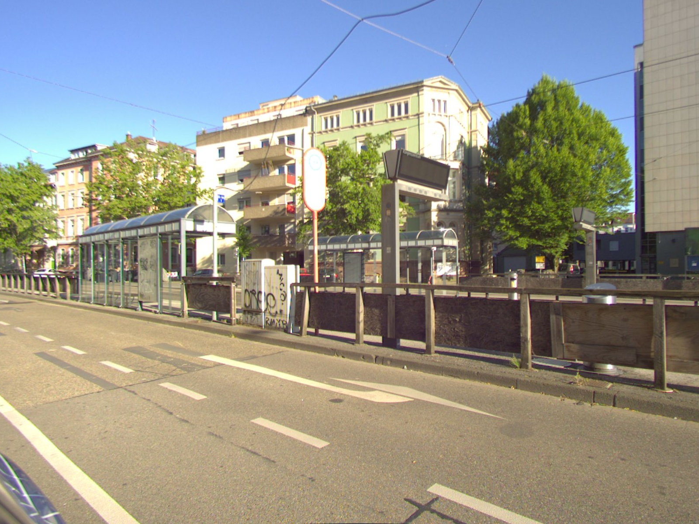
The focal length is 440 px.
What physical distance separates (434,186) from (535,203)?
74.4ft

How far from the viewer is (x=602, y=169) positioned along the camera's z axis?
29.9 meters

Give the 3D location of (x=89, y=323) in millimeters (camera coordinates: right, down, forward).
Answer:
(-6990, 1613, 11941)

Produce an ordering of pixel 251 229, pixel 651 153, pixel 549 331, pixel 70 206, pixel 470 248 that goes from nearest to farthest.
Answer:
1. pixel 549 331
2. pixel 651 153
3. pixel 470 248
4. pixel 251 229
5. pixel 70 206

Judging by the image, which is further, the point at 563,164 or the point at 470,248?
the point at 470,248

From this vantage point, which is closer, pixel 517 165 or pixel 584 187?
pixel 584 187

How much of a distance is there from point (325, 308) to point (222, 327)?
2918mm

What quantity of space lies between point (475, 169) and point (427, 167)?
34517 millimetres

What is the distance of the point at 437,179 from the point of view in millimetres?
8095

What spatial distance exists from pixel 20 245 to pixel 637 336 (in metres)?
81.3

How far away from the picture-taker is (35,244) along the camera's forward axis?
55797 millimetres

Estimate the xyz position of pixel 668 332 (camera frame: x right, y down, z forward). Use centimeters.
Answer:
(331, 71, 444)

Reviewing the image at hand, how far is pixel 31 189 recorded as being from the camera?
57920mm

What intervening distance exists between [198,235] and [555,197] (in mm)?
25318

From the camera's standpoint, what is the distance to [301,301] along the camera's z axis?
862 cm

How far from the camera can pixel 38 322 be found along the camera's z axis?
39.7 ft

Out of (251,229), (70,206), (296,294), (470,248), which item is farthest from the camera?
(70,206)

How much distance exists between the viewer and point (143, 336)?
948cm

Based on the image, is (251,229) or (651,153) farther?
(251,229)

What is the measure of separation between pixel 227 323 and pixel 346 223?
2298 cm

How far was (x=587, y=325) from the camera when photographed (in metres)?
5.01

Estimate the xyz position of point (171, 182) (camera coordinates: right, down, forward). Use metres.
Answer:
(-17.05, -7.43, 42.43)

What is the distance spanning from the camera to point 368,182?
3457 cm
